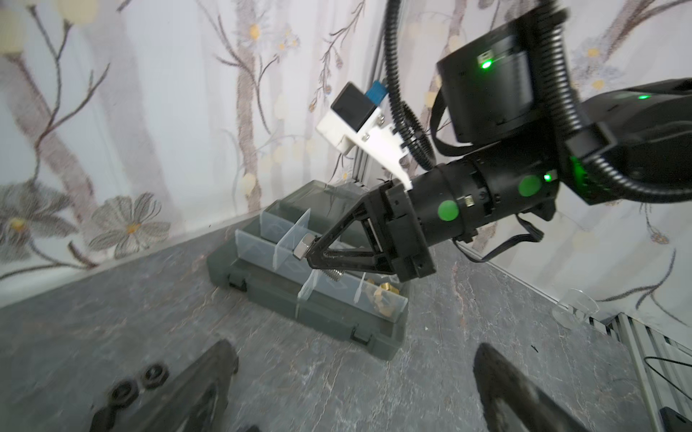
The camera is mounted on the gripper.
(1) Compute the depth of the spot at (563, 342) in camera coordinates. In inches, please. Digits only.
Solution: 17
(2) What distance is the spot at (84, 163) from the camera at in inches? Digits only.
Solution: 13
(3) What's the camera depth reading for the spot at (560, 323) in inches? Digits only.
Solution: 18
